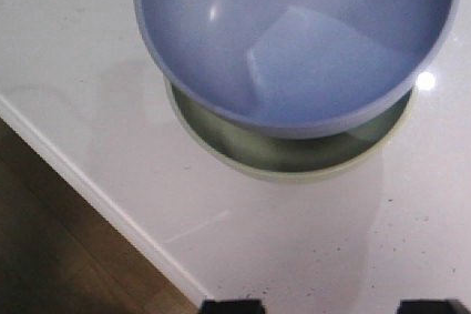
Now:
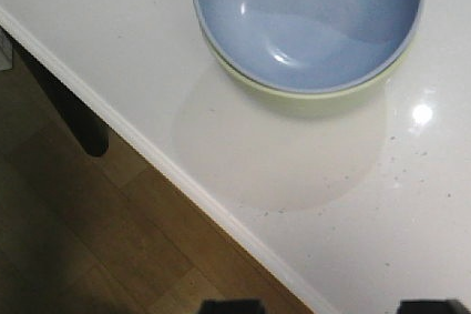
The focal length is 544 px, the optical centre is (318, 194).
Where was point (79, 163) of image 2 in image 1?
hidden
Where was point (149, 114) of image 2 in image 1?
[117, 174]
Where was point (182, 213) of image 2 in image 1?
hidden
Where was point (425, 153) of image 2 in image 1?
[429, 216]
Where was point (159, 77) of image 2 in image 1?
[127, 128]
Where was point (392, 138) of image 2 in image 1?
[392, 197]
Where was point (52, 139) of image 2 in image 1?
hidden
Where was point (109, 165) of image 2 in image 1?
hidden
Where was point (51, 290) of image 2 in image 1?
[45, 288]
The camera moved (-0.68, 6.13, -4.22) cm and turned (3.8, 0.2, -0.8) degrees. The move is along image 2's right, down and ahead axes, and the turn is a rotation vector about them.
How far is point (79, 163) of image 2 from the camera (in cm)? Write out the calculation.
Match in image 1: hidden, so can't triangulate
Estimated depth ≈ 132.6 cm
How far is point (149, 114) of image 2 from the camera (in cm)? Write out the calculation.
Match in image 1: (117, 174)
Lens distortion: small
With the camera's turn undone = (117, 174) rotated by (-3.8, -0.2, 0.8) degrees = (115, 207)
Parallax in y = 207 − 114 = 93 px
Pixels from centre = 207 − 194 = 13 px
Depth = (focal length × move down − pixels from centre × move ahead) / parallax = (544 × 6.13 − 13 × (-4.22)) / 93 = (3334.72 − (-54.86)) / 93 = 3389.58 / 93 = 36.4 cm
